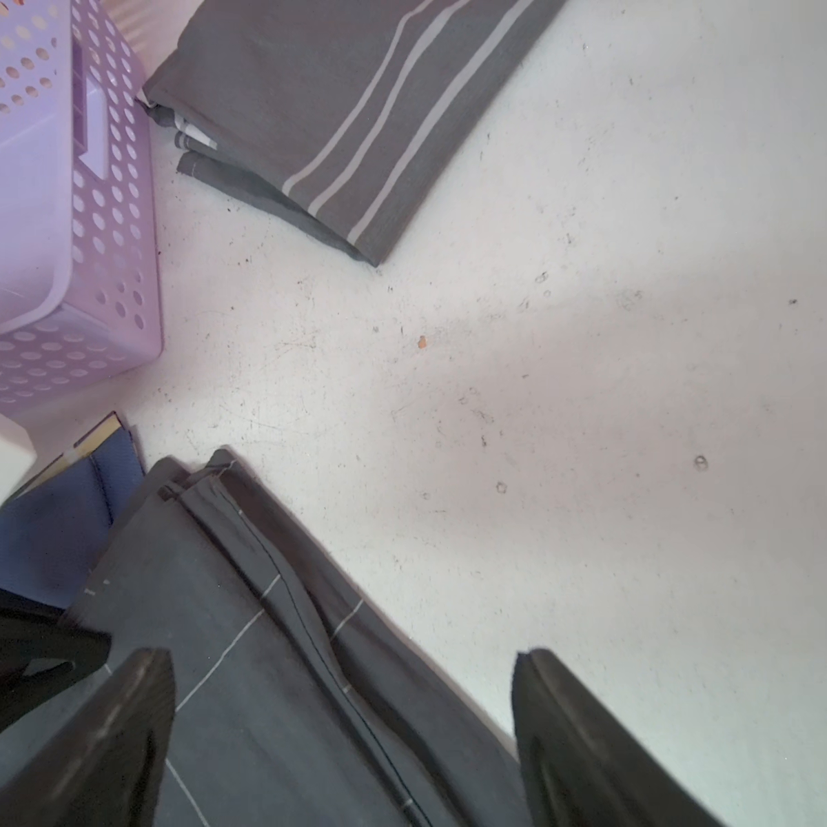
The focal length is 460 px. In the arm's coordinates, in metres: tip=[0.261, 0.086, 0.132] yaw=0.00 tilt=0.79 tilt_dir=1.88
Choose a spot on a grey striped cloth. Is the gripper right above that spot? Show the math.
Grey striped cloth: at (338, 96)
Where the gripper would land: (439, 612)
Gap right in the image ~ -0.043 m
Gap up in the image ~ 0.266 m
Image right, in the arm's axes = (cos(yaw), sin(yaw)) = (cos(0.00), sin(0.00)) = (1.000, 0.000)
Image up, in the arm's axes = (-sin(yaw), cos(yaw)) = (0.000, 1.000)
Move = gap right * image right + gap up * image up = -0.043 * (1.000, 0.000) + 0.266 * (0.000, 1.000) = (-0.043, 0.266) m
New position = tip + move = (0.261, 0.086) + (-0.043, 0.266) = (0.218, 0.352) m
Distance to move = sqrt((-0.043)**2 + 0.266**2) = 0.269 m
Lined up (within 0.02 m)? 0.269 >= 0.02, so no
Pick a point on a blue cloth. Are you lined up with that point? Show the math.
Blue cloth: at (44, 538)
Where the gripper would land: (439, 612)
Gap right in the image ~ -0.236 m
Gap up in the image ~ 0.031 m
Image right, in the arm's axes = (cos(yaw), sin(yaw)) = (cos(0.00), sin(0.00)) = (1.000, 0.000)
Image up, in the arm's axes = (-sin(yaw), cos(yaw)) = (0.000, 1.000)
Move = gap right * image right + gap up * image up = -0.236 * (1.000, 0.000) + 0.031 * (0.000, 1.000) = (-0.236, 0.031) m
New position = tip + move = (0.261, 0.086) + (-0.236, 0.031) = (0.025, 0.117) m
Distance to move = sqrt((-0.236)**2 + 0.031**2) = 0.238 m
Lined up (within 0.02 m)? 0.238 >= 0.02, so no
